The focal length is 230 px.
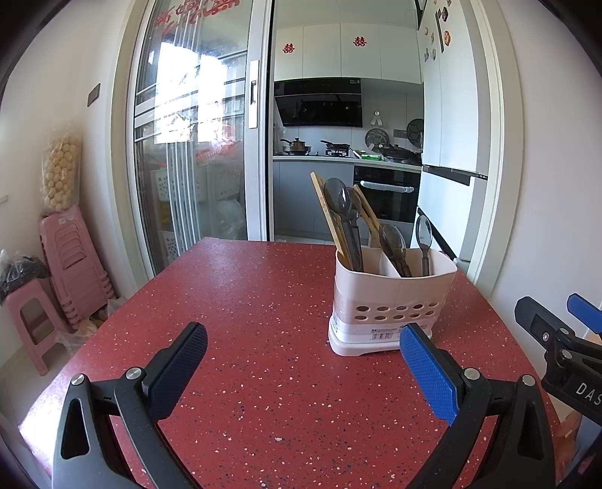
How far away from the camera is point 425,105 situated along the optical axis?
1080 millimetres

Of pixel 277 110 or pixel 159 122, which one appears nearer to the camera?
pixel 159 122

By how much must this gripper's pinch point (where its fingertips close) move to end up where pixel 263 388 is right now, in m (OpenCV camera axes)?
(-0.049, 0.123, 0.114)

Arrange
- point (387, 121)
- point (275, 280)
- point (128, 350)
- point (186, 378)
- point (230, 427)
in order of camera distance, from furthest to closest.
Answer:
point (387, 121), point (275, 280), point (128, 350), point (230, 427), point (186, 378)

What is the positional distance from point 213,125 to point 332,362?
2.384 ft

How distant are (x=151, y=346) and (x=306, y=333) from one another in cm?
24.6

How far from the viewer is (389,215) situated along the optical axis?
193.4cm

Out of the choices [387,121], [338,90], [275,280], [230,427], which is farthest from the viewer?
[387,121]

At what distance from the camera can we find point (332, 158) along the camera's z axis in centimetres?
186.1

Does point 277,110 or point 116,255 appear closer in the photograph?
point 116,255

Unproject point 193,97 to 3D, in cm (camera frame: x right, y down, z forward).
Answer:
(-37.1, -53.8, 57.9)

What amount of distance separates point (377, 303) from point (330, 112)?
7.879 feet

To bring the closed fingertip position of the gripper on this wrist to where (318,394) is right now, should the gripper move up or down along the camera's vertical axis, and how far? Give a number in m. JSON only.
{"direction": "down", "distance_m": 0.127}

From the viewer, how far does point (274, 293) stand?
0.437m

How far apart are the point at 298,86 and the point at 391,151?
1118 mm

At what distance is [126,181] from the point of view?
2.629 feet

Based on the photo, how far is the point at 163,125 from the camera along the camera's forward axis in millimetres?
654

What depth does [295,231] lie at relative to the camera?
88.95 inches

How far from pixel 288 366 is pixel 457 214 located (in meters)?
0.741

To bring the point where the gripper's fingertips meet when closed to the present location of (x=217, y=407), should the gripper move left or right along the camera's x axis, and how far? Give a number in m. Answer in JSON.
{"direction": "left", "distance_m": 0.099}

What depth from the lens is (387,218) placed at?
1.950 meters

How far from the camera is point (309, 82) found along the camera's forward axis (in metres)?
1.786

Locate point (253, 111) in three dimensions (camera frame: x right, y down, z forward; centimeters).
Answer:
(-14.2, -41.2, 55.5)

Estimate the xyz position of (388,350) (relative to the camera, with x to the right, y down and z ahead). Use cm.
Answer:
(11.6, 12.8, 28.7)

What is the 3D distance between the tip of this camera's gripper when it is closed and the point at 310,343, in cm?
20.7

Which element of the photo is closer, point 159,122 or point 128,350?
point 128,350

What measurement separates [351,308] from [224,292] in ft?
0.887
